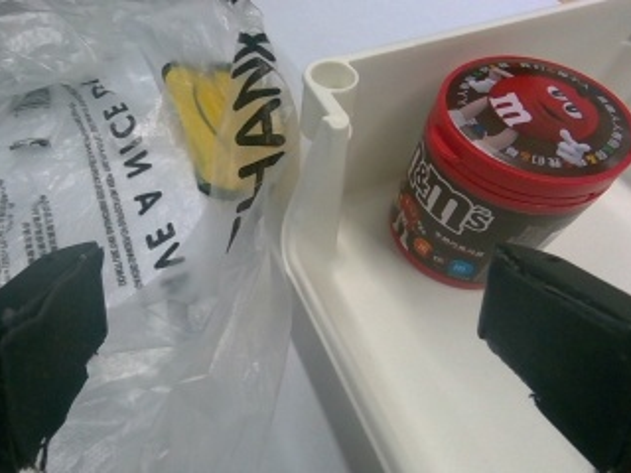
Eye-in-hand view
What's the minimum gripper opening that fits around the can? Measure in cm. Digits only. 6
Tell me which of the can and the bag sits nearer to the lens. can
